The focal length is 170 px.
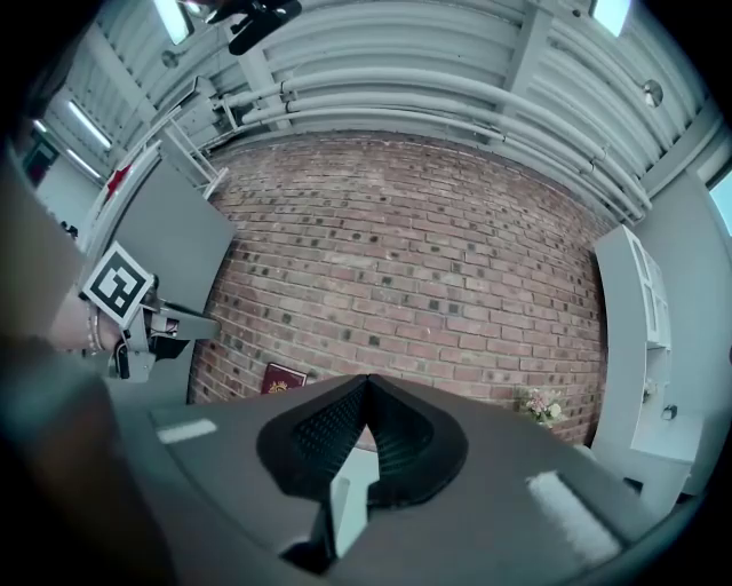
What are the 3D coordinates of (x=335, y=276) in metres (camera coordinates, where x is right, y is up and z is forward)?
(-0.137, 0.058, 0.690)

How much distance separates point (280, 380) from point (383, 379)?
2.004 ft

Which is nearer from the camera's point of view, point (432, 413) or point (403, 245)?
point (432, 413)

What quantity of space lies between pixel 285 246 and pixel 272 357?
0.49 m

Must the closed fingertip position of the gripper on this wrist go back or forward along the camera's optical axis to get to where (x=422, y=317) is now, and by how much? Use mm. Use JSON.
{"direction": "forward", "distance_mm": 516}

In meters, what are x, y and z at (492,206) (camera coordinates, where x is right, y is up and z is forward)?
(0.650, 0.445, 0.748)

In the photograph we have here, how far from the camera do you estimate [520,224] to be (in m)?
0.71

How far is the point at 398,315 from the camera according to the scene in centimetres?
63.1

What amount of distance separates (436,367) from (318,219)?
81.8 cm

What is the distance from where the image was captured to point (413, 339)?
0.60 m

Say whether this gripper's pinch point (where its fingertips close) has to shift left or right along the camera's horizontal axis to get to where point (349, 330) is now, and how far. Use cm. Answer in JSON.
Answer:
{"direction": "left", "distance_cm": 6.7}

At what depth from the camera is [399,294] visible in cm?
65.3

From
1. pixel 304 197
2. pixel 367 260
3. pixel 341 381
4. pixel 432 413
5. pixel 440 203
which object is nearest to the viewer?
pixel 432 413

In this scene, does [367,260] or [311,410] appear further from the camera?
[367,260]

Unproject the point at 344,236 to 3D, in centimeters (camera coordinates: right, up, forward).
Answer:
(-10.9, 24.1, 74.1)

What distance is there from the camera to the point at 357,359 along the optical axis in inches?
23.45

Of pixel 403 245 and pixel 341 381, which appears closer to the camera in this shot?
pixel 341 381

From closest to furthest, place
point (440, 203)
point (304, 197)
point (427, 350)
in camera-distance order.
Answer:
point (427, 350)
point (440, 203)
point (304, 197)

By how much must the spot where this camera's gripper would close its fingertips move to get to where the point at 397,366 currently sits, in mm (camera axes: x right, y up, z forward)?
(106, -218, 474)

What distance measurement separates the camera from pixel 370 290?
26.19 inches

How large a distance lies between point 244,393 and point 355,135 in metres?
1.67

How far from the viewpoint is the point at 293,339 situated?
0.63m

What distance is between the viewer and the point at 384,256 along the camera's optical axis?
70.0cm

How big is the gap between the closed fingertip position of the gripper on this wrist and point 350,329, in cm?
53.3

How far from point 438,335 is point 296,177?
113.4cm

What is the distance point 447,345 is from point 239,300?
909 millimetres

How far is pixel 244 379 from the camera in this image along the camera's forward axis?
58.9 cm
